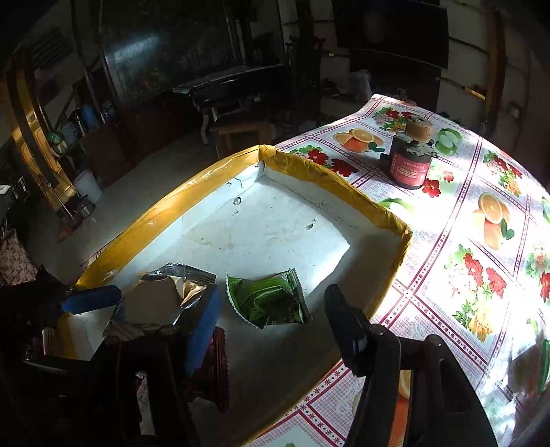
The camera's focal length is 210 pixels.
Q1. Which is nearer to the camera, would you say: the spot at x=372, y=161 or the spot at x=233, y=253? Use a full sentence.
A1. Looking at the spot at x=372, y=161 and the spot at x=233, y=253, what sits nearer the lens is the spot at x=233, y=253.

Q2. Say which is nearer to the lens: the spot at x=249, y=87 or the spot at x=304, y=360. Use a full sentence.
A2. Checking the spot at x=249, y=87 against the spot at x=304, y=360, the one with less depth is the spot at x=304, y=360.

Q3. Estimate depth: the spot at x=332, y=129. Use a full sentence.
A3. The spot at x=332, y=129 sits 333 mm from the camera.

Q4. From where the camera sits, does the spot at x=273, y=73 lie nearer than the spot at x=409, y=110? (Y/N)
A4. N

Q5. Give the 3D distance separating the spot at x=233, y=253 and the spot at x=332, y=129. Use a full sentence.
A5. The straight-line distance between the spot at x=233, y=253 and the spot at x=332, y=129 is 285 mm.

